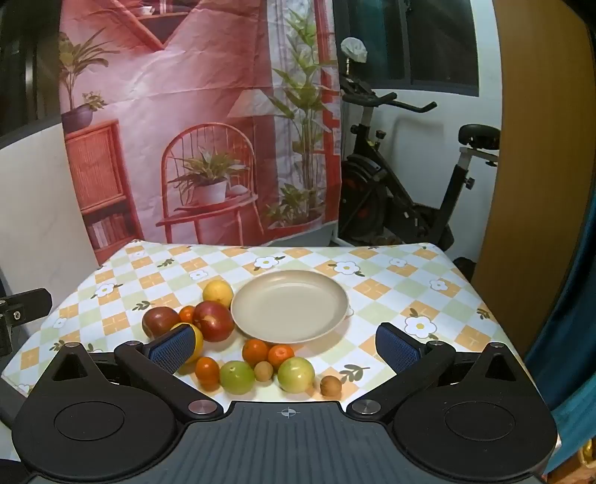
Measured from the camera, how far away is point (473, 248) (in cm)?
126.4

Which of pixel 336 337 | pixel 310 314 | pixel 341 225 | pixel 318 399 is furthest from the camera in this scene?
pixel 341 225

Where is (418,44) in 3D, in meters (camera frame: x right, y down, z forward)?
(0.789, -1.275, 1.130)

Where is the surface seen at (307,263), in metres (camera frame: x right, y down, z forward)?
(0.049, 0.007, 0.622)

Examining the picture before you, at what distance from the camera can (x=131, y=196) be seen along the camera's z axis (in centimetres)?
89.8

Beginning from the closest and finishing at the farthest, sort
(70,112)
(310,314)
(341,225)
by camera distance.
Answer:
(310,314) → (70,112) → (341,225)

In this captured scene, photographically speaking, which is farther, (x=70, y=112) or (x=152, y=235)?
(x=152, y=235)

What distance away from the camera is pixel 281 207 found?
4.335 ft

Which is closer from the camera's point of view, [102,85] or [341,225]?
[102,85]

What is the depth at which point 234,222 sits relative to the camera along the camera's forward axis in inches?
47.44

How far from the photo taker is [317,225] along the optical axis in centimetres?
149.3

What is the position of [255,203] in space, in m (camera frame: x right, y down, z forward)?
(-0.134, -0.254, 1.232)

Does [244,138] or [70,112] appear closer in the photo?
[70,112]

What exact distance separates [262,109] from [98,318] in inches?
39.50

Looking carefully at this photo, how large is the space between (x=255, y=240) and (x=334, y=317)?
2.976 ft

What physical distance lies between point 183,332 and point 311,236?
1.411 metres

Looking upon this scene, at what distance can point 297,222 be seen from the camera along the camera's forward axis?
141.2cm

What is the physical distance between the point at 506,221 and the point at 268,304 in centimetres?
72.9

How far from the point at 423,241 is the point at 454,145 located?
54.6 centimetres

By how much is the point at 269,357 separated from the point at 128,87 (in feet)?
3.202

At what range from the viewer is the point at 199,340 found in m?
0.380

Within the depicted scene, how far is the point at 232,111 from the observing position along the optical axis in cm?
98.7

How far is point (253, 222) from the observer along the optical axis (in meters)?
1.261
